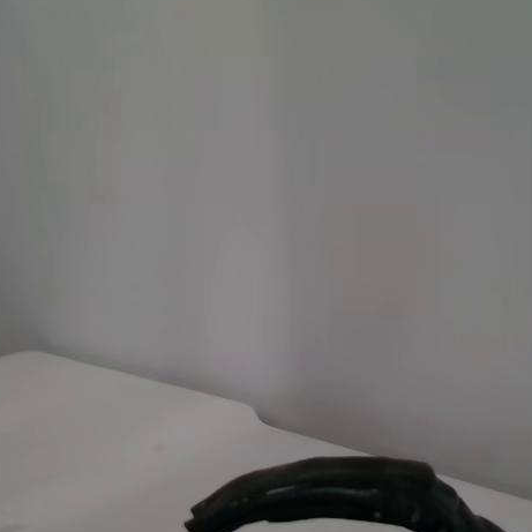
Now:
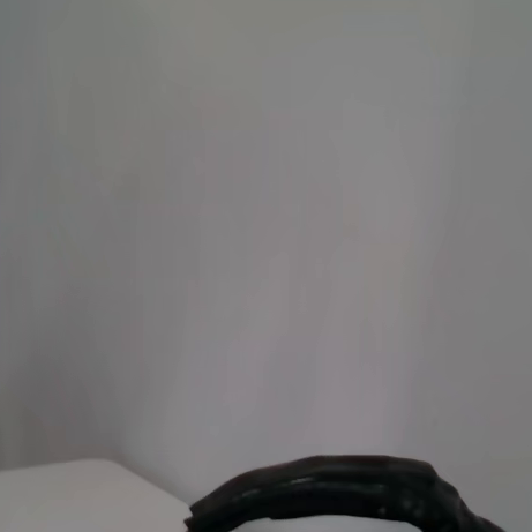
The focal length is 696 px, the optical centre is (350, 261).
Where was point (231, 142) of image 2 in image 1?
[59, 1]
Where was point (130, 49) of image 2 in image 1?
out of view
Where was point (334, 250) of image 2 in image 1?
[187, 95]
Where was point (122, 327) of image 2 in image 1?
[5, 221]
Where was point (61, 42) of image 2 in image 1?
out of view
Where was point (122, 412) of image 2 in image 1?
[29, 304]
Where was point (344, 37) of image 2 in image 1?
out of view
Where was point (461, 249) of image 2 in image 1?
[303, 65]
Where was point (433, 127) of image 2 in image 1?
out of view
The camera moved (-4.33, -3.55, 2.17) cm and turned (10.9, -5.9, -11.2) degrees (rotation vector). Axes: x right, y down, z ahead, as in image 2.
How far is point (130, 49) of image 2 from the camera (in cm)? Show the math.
Match in image 1: out of view, so can't triangulate
Depth ≈ 84.0 cm
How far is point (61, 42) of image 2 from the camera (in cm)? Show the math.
Match in image 1: out of view, so can't triangulate
Depth ≈ 96.7 cm
